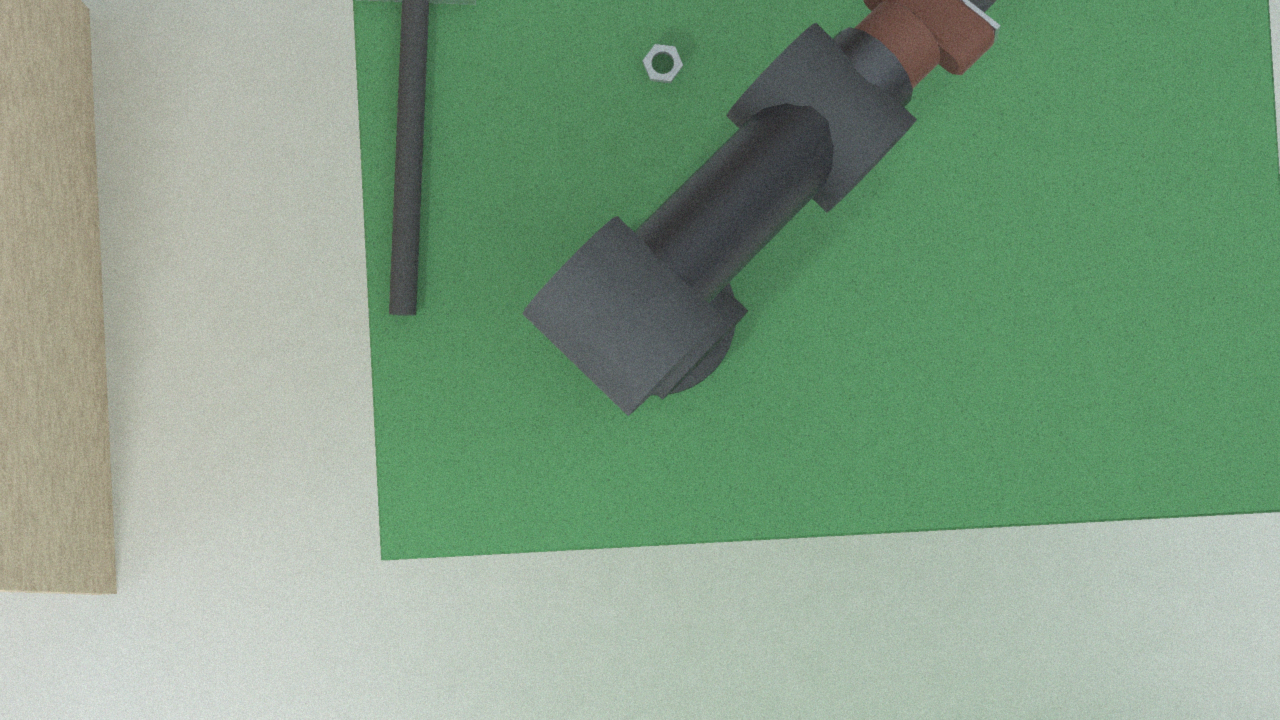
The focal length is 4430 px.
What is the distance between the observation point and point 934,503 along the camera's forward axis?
4.041 meters

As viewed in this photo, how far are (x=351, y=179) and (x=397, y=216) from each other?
0.781 meters

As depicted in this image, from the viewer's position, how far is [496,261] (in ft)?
13.298

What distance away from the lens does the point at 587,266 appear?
3.529m

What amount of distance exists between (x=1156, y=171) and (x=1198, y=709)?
91.1 cm

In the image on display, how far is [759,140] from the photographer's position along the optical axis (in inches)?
144.81

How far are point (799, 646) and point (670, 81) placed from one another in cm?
93.2

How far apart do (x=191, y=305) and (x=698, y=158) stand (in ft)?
3.030

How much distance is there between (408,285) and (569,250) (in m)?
0.152

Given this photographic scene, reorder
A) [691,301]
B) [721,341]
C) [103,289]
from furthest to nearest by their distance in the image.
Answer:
[103,289] > [721,341] > [691,301]

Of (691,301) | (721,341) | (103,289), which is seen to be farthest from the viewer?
(103,289)

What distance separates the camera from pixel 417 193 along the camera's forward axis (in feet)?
13.241

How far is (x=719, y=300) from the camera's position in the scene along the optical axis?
390.8cm

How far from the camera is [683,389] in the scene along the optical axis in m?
4.016

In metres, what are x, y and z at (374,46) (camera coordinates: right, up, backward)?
(-0.243, 0.287, -4.065)

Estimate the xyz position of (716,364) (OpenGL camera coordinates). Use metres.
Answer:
(0.069, -0.004, -4.015)

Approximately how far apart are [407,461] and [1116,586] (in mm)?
1046

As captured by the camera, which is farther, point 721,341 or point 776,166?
point 721,341

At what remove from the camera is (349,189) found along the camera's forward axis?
189.18 inches

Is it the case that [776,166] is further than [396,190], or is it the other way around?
[396,190]

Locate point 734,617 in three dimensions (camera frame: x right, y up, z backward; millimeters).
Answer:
(102, -278, -4779)

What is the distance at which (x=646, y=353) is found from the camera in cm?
352.5

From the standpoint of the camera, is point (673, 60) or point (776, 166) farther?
point (673, 60)
